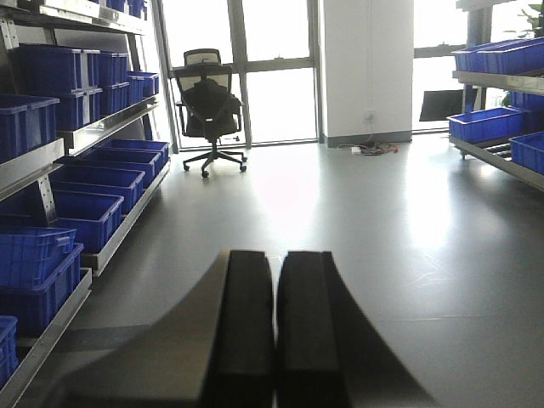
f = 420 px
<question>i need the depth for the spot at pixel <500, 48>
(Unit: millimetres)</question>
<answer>The spot at pixel <500, 48> lies at roughly 2906 mm from the camera.</answer>
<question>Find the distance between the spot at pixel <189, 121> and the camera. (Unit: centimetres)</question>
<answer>In camera coordinates, the spot at pixel <189, 121> has a depth of 375.4 cm.</answer>
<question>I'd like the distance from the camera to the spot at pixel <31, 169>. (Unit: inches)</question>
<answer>The spot at pixel <31, 169> appears at a camera distance of 53.9 in.</answer>
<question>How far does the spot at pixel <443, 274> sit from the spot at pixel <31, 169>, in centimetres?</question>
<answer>distance from the spot at pixel <31, 169> to the spot at pixel <443, 274> is roughly 171.5 cm</answer>
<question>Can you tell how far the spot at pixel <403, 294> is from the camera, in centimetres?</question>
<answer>In this image, the depth of the spot at pixel <403, 294> is roughly 178.3 cm.</answer>
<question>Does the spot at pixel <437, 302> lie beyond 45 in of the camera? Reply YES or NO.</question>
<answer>YES</answer>
